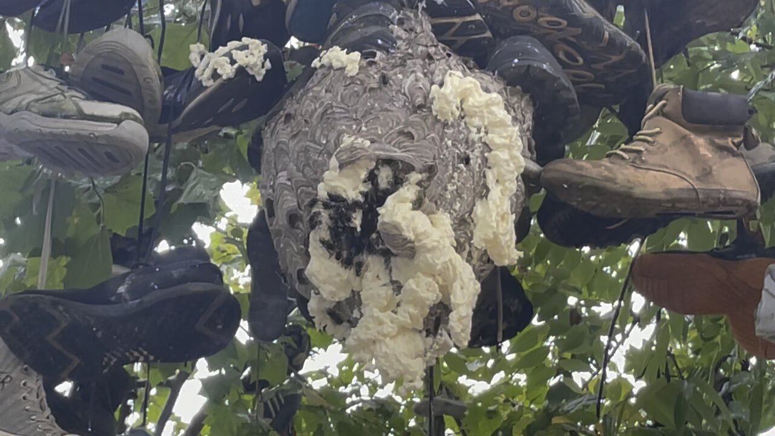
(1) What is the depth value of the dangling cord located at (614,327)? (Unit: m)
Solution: 2.22 m
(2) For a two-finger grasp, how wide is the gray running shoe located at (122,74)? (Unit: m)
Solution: 0.11 m
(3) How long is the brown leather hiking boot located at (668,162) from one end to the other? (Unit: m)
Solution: 0.26 m
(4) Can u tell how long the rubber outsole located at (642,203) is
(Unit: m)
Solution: 0.28 m
